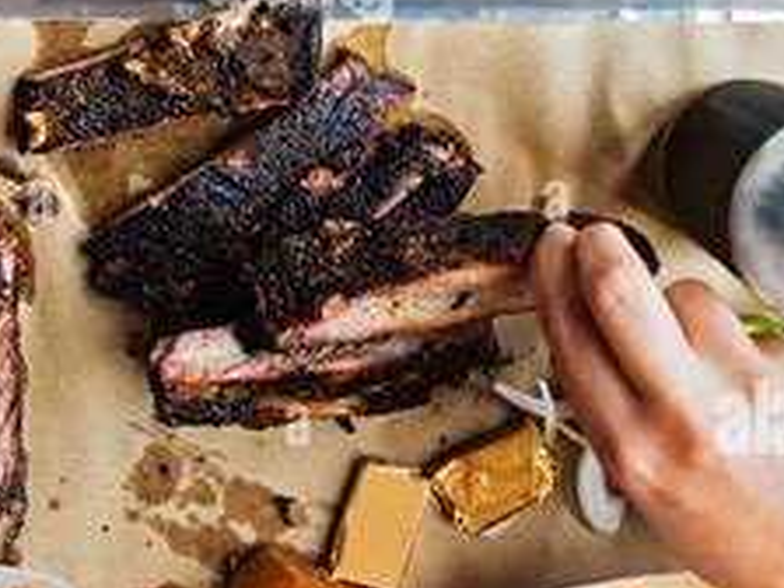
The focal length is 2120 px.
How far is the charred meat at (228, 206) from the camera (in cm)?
71.5
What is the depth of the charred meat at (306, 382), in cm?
71.9
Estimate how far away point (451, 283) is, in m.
0.70
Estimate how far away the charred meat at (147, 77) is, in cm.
71.6
